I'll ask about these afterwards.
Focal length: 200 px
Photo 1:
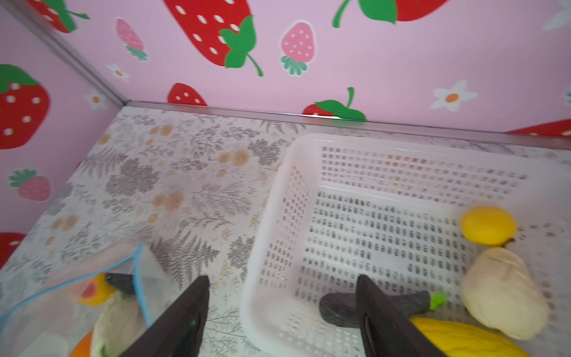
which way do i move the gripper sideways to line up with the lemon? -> right
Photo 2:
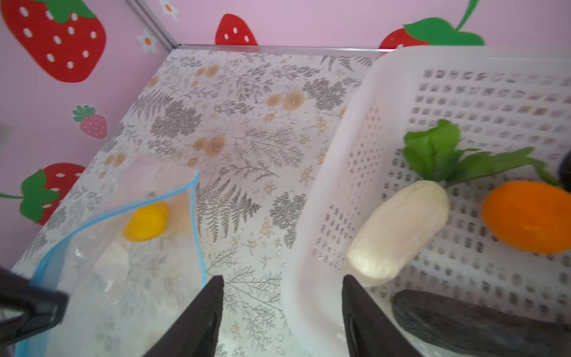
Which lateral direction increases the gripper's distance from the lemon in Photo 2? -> right
